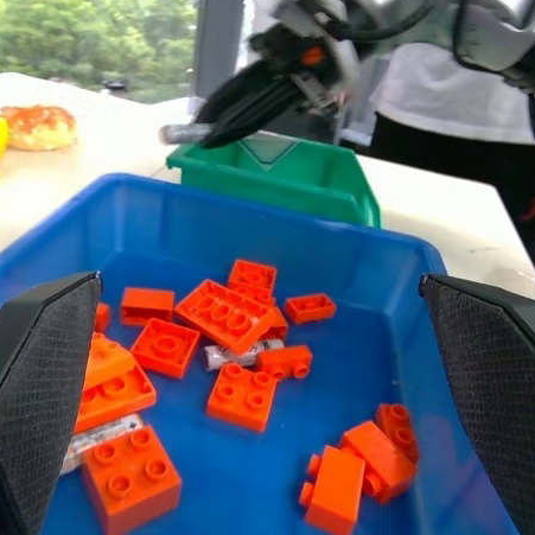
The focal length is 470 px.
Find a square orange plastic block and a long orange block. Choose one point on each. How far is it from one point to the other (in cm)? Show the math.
Square orange plastic block: at (133, 484), depth ≈ 18.3 cm
Long orange block: at (389, 476), depth ≈ 20.3 cm
Gap across the image ≈ 10.8 cm
Depth gap = 20.3 - 18.3 = 2.0 cm
Straight-line distance = √(gap across the image² + depth gap²) = √(10.8² + 2.0²) = 11.0 cm
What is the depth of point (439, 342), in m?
0.095
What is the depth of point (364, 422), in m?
0.225
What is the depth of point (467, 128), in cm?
84.1
